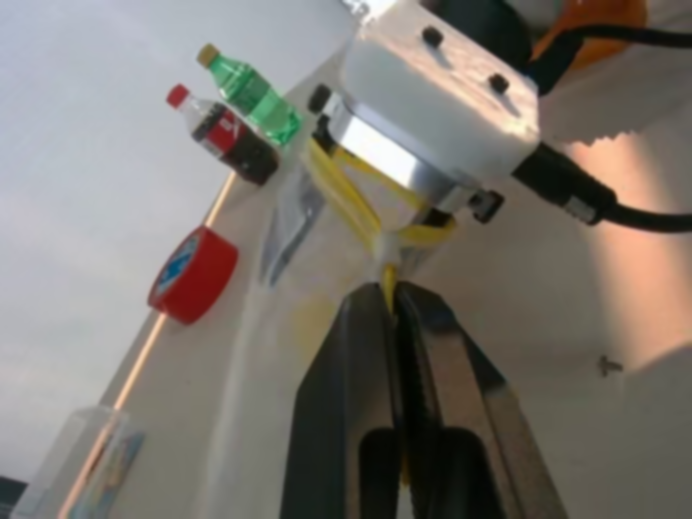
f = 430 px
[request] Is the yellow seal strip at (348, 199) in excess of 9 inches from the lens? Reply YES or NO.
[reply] NO
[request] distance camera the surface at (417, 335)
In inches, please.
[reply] about 2.8 inches
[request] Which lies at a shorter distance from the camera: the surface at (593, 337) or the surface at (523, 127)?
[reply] the surface at (523, 127)
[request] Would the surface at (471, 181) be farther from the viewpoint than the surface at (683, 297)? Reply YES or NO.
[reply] NO
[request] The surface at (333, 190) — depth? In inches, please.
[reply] about 5.0 inches
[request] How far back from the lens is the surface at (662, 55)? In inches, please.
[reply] about 7.4 inches
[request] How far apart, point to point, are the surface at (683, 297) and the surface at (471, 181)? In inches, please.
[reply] about 3.3 inches
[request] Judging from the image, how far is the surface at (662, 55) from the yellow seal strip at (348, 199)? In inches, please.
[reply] about 6.8 inches
